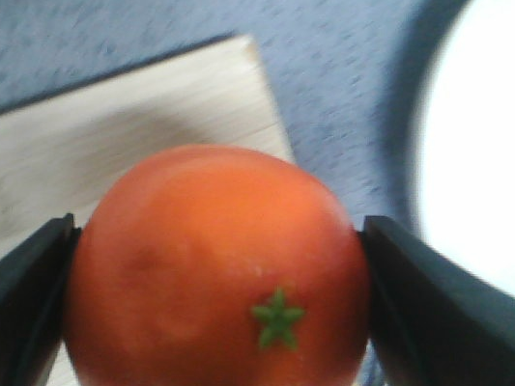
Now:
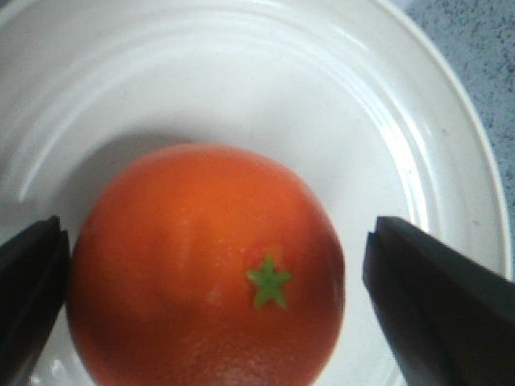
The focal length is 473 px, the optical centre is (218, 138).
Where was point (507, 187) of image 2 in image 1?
out of view
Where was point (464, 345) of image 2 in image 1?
on the gripper
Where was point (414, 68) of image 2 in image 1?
out of view
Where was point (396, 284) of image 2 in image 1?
on the gripper
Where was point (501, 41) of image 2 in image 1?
out of view
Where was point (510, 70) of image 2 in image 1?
out of view
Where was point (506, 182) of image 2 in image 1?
out of view
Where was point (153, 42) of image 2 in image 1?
out of view
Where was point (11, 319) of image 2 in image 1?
on the gripper
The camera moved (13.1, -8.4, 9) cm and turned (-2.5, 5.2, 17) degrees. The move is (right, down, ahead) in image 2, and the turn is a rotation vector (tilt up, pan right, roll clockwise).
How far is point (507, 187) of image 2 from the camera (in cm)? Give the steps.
Same point in image 1: out of view, so can't triangulate
Estimated depth: about 21.6 cm
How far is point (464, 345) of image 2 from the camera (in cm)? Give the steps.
Same point in image 1: it moves with the camera, so can't triangulate
Estimated depth: about 7.5 cm
